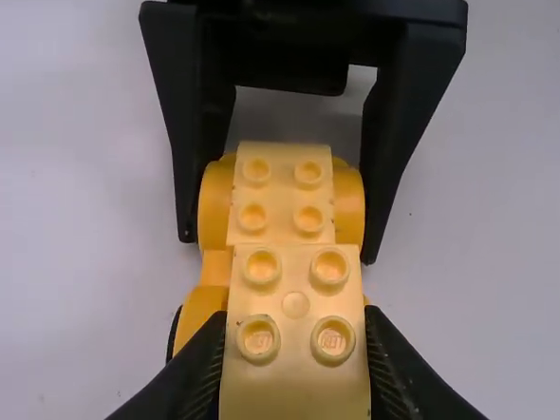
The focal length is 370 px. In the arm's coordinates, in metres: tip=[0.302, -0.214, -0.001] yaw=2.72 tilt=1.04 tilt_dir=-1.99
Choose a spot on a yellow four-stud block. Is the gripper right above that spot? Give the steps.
Yellow four-stud block: pixel (294, 296)
Going straight down, the gripper lands at: (295, 330)
Error right in the image ~ 0.000 m
Error up in the image ~ 0.004 m
Image right, in the arm's axes = (cos(yaw), sin(yaw)) = (cos(2.72), sin(2.72)) = (-0.912, 0.409)
Image up, in the arm's axes = (-sin(yaw), cos(yaw)) = (-0.409, -0.912)
Move = error right * image right + error up * image up = 0.000 * (-0.912, 0.409) + 0.004 * (-0.409, -0.912) = (-0.002, -0.004) m
New position = tip + move = (0.302, -0.214) + (-0.002, -0.004) = (0.300, -0.218) m
Distance to move = sqrt((-0.002)**2 + (-0.004)**2) = 0.004 m
Lined up (within 0.02 m)? 0.004 < 0.02, so yes
